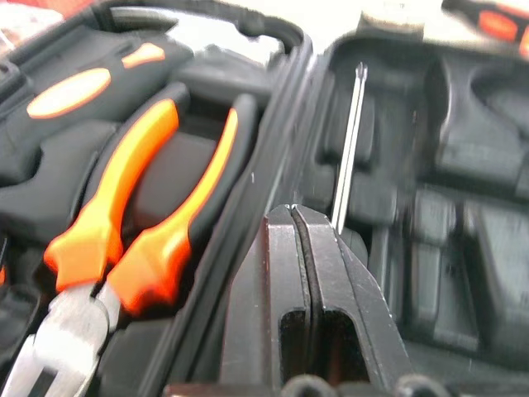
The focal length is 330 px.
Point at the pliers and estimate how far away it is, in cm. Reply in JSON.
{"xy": [55, 364], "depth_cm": 8.3}
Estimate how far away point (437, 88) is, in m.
0.165
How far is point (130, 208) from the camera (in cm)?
11.9
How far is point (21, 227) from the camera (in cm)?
10.7
